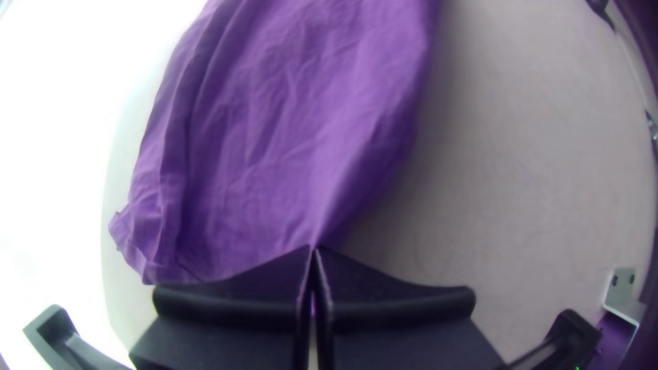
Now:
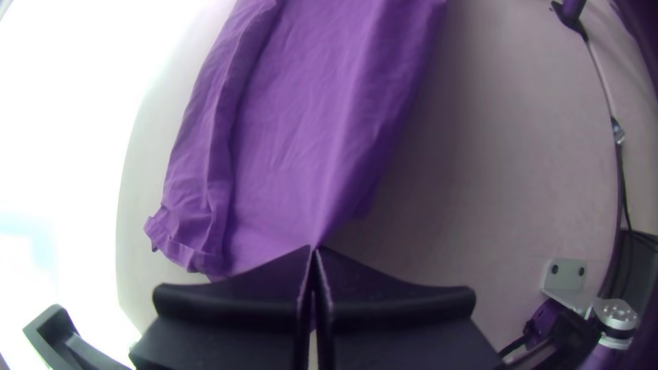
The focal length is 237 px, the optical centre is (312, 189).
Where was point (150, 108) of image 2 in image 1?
[131, 105]
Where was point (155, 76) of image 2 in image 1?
[138, 69]
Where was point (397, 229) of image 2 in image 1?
[467, 255]
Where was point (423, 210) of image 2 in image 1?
[499, 225]
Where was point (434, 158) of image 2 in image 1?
[509, 154]
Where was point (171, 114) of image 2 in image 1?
[152, 108]
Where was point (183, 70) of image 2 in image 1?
[167, 58]
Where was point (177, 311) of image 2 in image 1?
on the gripper
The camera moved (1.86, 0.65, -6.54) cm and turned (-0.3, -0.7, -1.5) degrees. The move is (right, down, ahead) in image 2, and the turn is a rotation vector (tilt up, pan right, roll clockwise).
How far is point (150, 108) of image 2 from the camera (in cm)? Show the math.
Same point in image 1: (131, 105)
Lens distortion: too large to triangulate
Estimated depth ≈ 35.2 cm
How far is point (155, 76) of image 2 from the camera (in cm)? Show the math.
Same point in image 1: (138, 69)
Lens distortion: too large to triangulate
Estimated depth ≈ 37.2 cm
